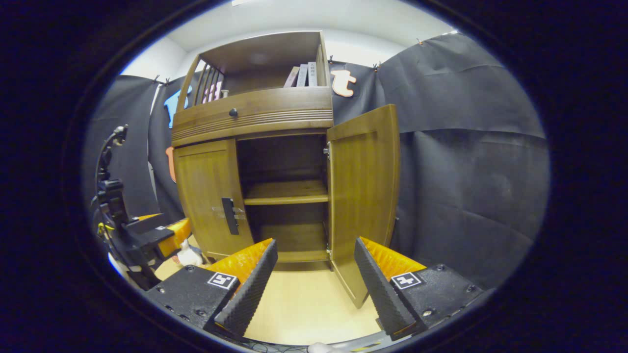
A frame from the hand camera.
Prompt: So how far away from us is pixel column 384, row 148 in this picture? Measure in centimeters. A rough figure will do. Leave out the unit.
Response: 17

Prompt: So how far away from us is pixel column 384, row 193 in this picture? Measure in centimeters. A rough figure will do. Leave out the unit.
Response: 18

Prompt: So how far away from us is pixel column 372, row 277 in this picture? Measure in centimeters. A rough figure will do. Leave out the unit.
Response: 9

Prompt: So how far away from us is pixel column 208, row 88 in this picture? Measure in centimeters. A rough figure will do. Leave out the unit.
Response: 52

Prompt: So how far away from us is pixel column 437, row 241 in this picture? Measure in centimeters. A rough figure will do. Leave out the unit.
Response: 61

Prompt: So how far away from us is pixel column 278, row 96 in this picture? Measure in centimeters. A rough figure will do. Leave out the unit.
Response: 38

